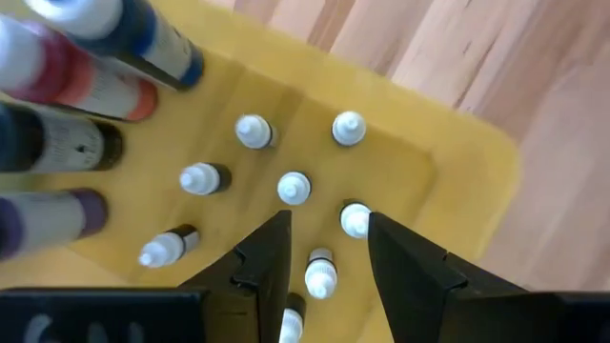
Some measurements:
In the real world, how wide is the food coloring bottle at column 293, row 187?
1.9 cm
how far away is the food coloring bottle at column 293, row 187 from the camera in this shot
15.8 cm
